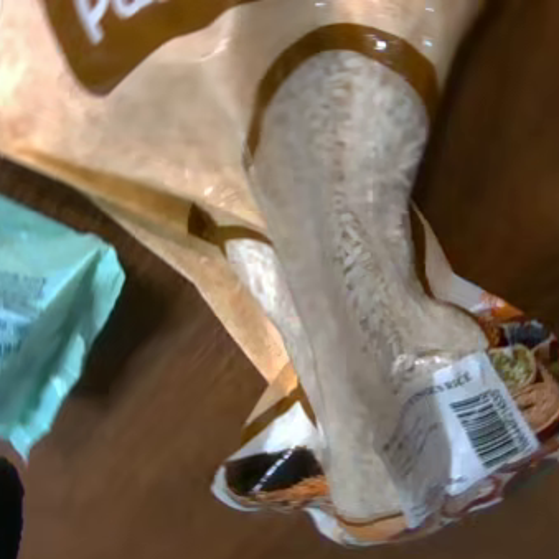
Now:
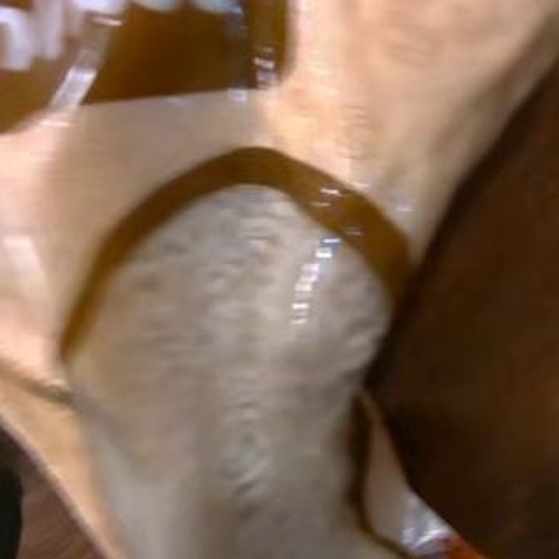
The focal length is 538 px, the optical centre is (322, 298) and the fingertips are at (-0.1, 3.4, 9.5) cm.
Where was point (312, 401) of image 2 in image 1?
[385, 195]
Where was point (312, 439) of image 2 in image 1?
[388, 224]
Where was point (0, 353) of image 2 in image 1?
[184, 193]
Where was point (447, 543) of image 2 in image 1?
[491, 303]
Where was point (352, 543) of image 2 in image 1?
[423, 303]
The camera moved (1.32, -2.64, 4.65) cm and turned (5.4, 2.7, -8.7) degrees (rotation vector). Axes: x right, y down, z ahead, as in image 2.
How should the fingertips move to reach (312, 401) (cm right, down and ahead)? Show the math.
In image 1: (385, 195)
Lens distortion: small
Corrected for the turn = (385, 195) rotated by (-5.4, -2.7, 8.7) degrees = (370, 256)
Shift in y = 256 − 401 = -145 px
Pixels from centre = 256 − 298 = -42 px
Depth = (focal length × move down − pixels from centre × move ahead) ÷ shift = (538 × (-2.64) − (-42) × 4.65) ÷ (-145) = (-1420.32 − (-195.3)) ÷ (-145) = -1225.02 ÷ (-145) = 8.4 cm
Right of the camera = (x − centre x) × depth ÷ focal length = (312 − 322) × 8.4 ÷ 538 = -0.2 cm
Down from the camera = (y − centre y) × depth ÷ focal length = (401 − 298) × 8.4 ÷ 538 = 1.6 cm
Offset = (right, down, depth) − fingertips = (-0.2, 1.6, 8.4) − (-0.1, 3.4, 9.5) = (-0.1, -1.8, -1.1) cm
Between the fingers? no
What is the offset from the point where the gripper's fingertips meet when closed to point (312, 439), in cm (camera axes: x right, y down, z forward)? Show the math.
In image 1: (388, 224)
Lens distortion: small
Corrected for the turn = (388, 224) rotated by (-5.4, -2.7, 8.7) degrees = (369, 284)
Shift in y = 284 − 439 = -155 px
Pixels from centre = 284 − 298 = -14 px
Depth = (focal length × move down − pixels from centre × move ahead) ÷ shift = (538 × (-2.64) − (-14) × 4.65) ÷ (-155) = (-1420.32 − (-65.1)) ÷ (-155) = -1355.22 ÷ (-155) = 8.7 cm
Right of the camera = (x − centre x) × depth ÷ focal length = (312 − 322) × 8.7 ÷ 538 = -0.2 cm
Down from the camera = (y − centre y) × depth ÷ focal length = (439 − 298) × 8.7 ÷ 538 = 2.3 cm
Offset = (right, down, depth) − fingertips = (-0.2, 2.3, 8.7) − (-0.1, 3.4, 9.5) = (-0.1, -1.1, -0.8) cm
Between the fingers? maybe
